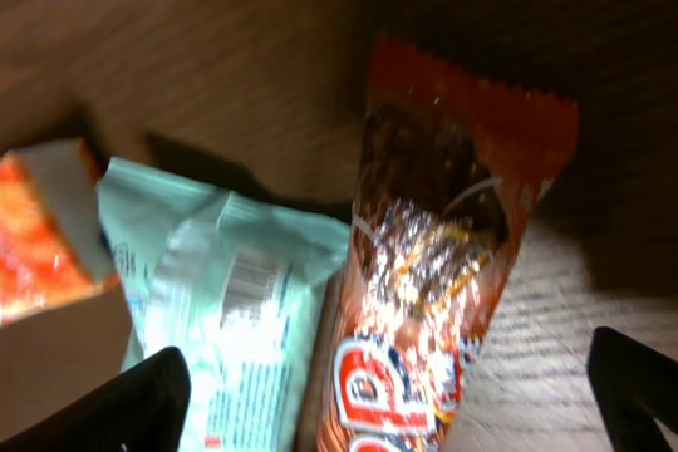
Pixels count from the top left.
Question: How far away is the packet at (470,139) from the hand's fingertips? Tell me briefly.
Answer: Roughly 0.058 metres.

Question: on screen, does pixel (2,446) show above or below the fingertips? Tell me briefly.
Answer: In the 2D image, pixel (2,446) is below the fingertips.

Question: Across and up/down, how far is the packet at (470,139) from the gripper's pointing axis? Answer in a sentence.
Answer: It's 0.021 metres to the right and 0.050 metres up in the gripper's frame.

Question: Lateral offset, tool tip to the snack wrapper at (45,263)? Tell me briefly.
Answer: 0.115 metres to the left, more or less.

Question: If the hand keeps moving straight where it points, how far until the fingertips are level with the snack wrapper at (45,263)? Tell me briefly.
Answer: About 0.048 metres, forward only.

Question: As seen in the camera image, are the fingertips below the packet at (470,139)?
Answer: Yes.

